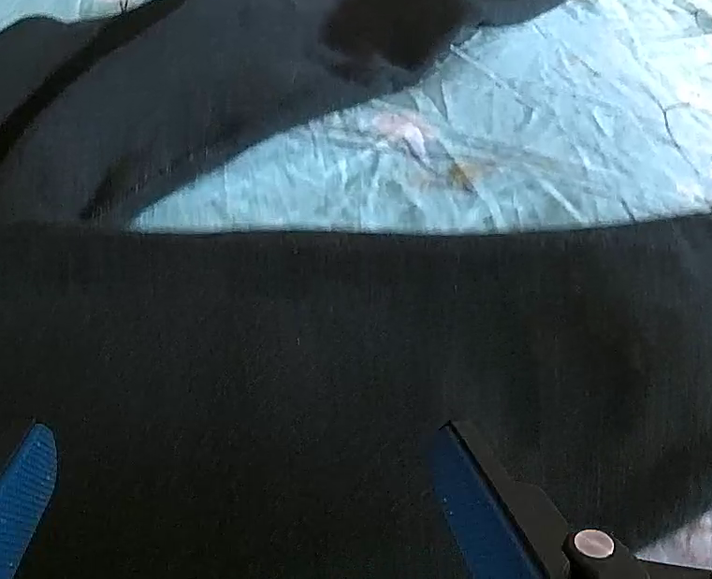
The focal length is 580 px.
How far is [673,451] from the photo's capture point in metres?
0.172

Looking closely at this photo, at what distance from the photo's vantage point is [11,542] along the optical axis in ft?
0.259

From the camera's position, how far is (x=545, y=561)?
7.6 centimetres

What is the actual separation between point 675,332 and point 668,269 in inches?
1.19

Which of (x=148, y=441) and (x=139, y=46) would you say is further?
(x=139, y=46)

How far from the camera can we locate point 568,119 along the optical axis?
0.295 meters

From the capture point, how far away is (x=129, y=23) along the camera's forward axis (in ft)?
0.868

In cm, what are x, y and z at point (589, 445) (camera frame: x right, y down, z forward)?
(7.8, 5.0, 17.3)

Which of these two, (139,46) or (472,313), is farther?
(139,46)

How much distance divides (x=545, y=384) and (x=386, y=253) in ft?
0.241

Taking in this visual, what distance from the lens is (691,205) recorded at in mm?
253

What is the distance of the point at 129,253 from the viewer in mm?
193

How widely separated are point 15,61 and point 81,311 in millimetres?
150

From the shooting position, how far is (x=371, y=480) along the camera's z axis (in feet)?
0.529

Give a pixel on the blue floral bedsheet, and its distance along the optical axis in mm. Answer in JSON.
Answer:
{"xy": [582, 108], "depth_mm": 302}

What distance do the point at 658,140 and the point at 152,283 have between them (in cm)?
27.5

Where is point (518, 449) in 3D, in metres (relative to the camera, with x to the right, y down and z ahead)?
(0.052, 0.049, 0.171)

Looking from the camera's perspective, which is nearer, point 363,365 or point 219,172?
point 363,365
